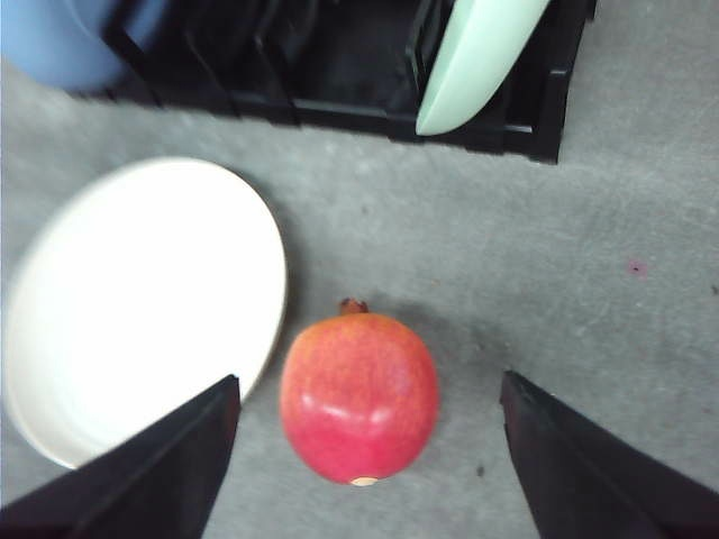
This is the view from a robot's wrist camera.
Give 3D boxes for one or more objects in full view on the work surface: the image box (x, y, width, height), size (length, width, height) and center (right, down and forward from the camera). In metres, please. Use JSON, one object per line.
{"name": "red pomegranate", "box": [280, 299, 159, 186], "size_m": [0.074, 0.070, 0.074], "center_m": [0.004, 0.063, 0.249]}

